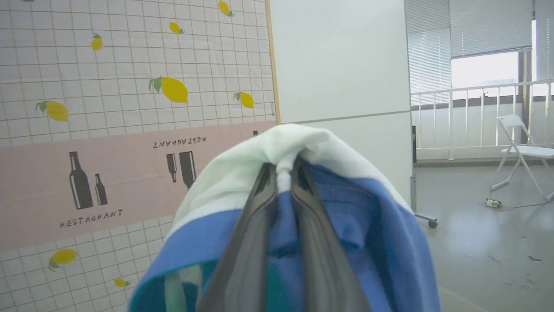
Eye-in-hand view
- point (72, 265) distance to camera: 50 centimeters.
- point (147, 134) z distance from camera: 57 centimeters.
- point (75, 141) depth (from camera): 50 centimeters.
